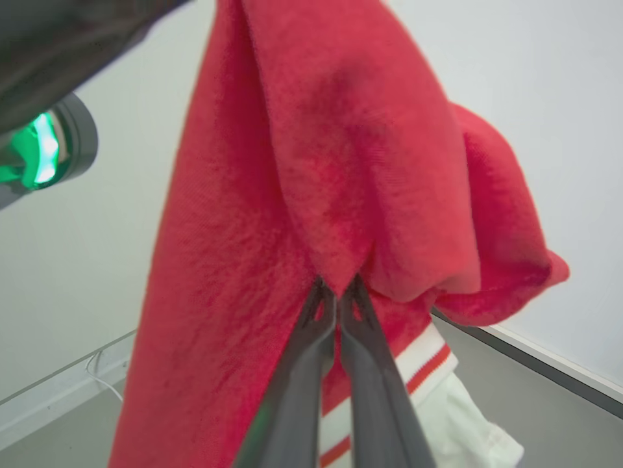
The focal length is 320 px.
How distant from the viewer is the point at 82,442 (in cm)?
45.3

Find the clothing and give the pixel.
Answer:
(330,162)

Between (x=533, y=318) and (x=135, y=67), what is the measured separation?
87.4 centimetres

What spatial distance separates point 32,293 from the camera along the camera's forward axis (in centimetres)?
50.0

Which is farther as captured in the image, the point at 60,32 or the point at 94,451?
the point at 94,451

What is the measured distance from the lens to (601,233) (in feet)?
1.565

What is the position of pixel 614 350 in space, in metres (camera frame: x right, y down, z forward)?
(0.570, 0.216, 0.512)

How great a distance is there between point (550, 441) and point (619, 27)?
0.659 metres

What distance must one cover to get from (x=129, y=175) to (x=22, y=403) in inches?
15.64

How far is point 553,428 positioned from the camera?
50.9 cm

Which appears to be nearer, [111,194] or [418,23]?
[111,194]

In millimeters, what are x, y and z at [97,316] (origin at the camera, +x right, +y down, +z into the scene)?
(-370, 144, 566)

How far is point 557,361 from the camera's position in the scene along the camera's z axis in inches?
23.60

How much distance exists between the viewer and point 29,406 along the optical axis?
500 millimetres

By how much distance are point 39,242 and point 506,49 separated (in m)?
0.792

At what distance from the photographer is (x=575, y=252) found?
0.521 meters

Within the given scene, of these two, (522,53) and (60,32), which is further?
(522,53)

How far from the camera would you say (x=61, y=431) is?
0.482 meters
